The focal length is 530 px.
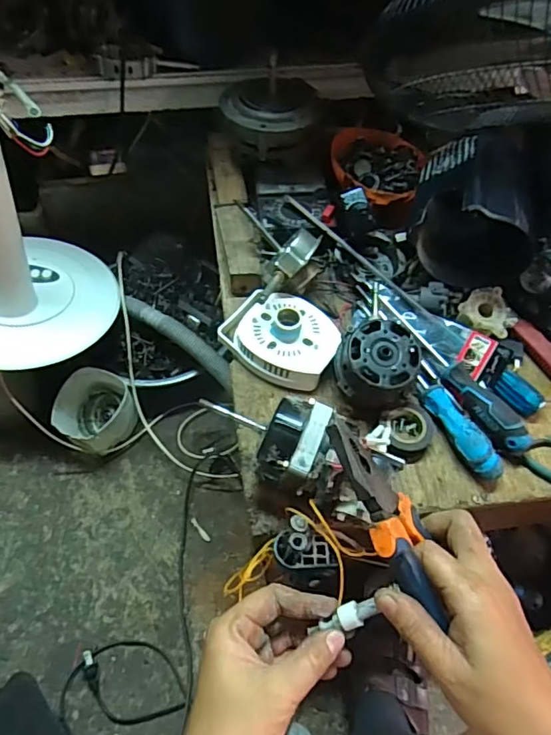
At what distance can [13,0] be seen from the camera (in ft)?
2.586

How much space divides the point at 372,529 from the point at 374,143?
62.6 centimetres

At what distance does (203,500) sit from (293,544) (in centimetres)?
40.7

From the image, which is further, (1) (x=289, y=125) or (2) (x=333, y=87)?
(2) (x=333, y=87)

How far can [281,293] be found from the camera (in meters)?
0.621

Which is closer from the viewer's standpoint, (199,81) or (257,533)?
(257,533)

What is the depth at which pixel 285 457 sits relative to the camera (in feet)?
1.542

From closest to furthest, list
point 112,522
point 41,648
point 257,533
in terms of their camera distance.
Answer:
point 257,533, point 41,648, point 112,522

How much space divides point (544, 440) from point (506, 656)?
0.340 meters

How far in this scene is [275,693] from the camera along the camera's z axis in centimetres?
29.5

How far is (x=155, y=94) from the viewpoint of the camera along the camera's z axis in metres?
0.764

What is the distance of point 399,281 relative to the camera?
2.205ft

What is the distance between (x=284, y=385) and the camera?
0.590 metres

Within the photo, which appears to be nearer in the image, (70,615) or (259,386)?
(259,386)

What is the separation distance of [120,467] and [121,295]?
0.284 meters

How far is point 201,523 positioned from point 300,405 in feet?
1.399

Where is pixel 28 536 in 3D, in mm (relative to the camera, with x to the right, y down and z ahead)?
(-379, 260, 812)

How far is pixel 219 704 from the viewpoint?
0.296 metres

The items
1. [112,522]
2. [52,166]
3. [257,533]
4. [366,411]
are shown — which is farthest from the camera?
[52,166]

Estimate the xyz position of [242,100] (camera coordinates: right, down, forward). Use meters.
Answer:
(-0.043, -0.346, 0.687)

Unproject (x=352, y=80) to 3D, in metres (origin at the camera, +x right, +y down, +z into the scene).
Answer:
(0.115, -0.428, 0.788)

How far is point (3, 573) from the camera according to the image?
779 mm

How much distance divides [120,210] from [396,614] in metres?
0.832
